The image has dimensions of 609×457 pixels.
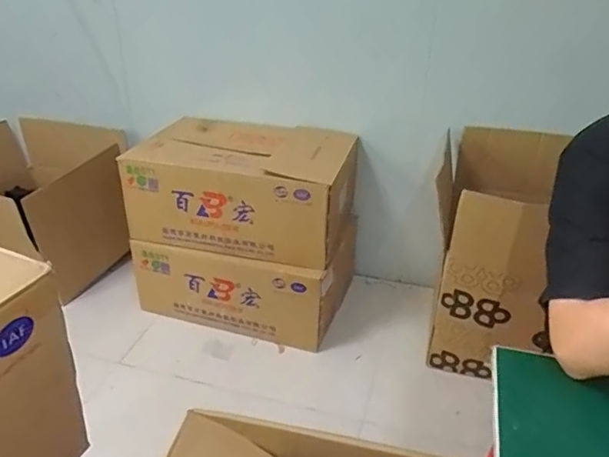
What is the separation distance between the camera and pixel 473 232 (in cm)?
131.5

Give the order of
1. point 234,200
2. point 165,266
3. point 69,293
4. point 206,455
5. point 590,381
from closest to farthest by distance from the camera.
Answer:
point 590,381 → point 206,455 → point 234,200 → point 165,266 → point 69,293

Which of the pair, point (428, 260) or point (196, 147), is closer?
point (196, 147)

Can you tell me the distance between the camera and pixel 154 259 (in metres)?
1.72

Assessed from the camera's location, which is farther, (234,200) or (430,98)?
(430,98)

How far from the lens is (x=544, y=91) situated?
1.77 metres

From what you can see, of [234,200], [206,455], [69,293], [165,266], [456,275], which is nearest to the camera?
[206,455]

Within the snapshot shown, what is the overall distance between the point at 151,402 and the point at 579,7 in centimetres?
181.2

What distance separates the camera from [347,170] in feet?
5.25

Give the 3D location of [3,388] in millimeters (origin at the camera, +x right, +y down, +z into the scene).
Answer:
(-312, 166, 539)

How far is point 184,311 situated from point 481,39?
1.30 m

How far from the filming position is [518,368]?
0.65 m

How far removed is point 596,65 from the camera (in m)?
1.73

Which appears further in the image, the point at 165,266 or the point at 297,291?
the point at 165,266

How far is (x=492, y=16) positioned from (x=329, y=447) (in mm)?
1345

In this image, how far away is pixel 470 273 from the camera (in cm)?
137.1

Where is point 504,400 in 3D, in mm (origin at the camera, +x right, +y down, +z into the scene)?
(232, 199, 603)

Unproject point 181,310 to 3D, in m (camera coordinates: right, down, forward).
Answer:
(-0.411, 0.275, 1.745)

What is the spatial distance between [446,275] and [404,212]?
21.25 inches

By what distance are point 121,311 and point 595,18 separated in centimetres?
182.0

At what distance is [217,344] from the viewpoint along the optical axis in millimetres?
1659

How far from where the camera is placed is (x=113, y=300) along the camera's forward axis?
1.85m

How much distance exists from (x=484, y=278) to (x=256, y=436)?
2.320 feet
